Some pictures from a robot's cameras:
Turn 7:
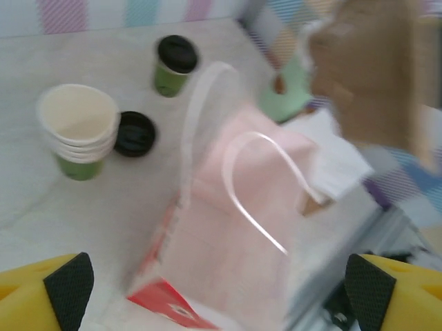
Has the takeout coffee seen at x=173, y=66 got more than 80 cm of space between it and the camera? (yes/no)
No.
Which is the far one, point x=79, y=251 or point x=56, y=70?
Point x=56, y=70.
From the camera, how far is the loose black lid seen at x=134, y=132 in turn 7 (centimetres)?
Approx. 50.9 cm.
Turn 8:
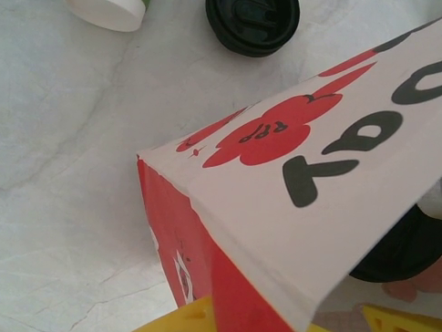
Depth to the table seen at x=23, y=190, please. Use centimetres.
Approx. 29.2 cm.
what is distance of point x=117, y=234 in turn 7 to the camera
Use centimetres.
Approx. 43.7 cm.
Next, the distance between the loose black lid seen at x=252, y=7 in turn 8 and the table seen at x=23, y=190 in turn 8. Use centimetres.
Approx. 26.7 cm.
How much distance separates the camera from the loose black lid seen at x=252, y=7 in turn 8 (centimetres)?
Approx. 35.4 cm.
